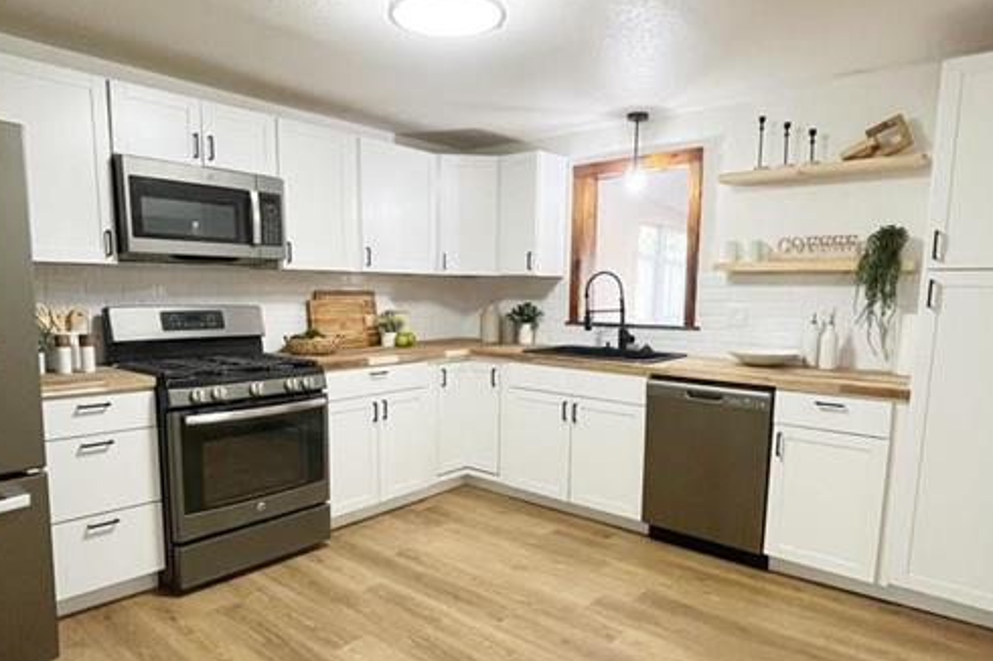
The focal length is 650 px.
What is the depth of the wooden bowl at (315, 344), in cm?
378.9
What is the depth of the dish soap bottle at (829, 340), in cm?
338.7
